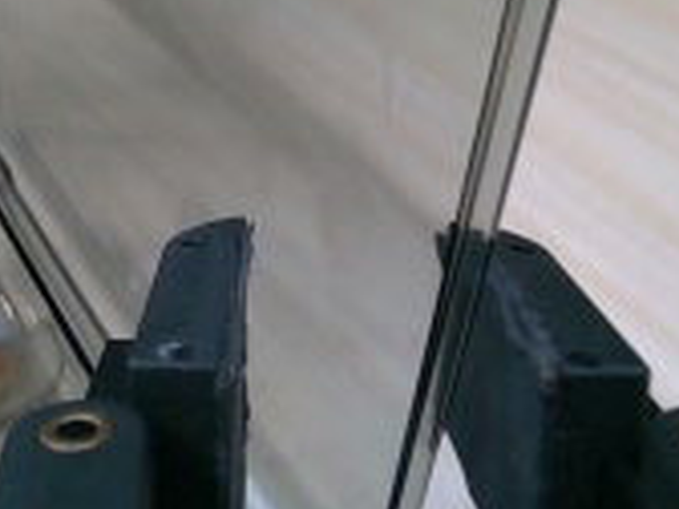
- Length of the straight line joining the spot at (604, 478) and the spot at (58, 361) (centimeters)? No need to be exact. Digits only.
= 18
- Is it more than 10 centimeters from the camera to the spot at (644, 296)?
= yes
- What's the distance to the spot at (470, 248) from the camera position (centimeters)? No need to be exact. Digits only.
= 7
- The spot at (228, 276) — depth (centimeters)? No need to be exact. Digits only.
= 8
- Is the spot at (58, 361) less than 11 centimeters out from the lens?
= no
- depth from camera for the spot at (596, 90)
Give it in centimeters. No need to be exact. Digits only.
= 30
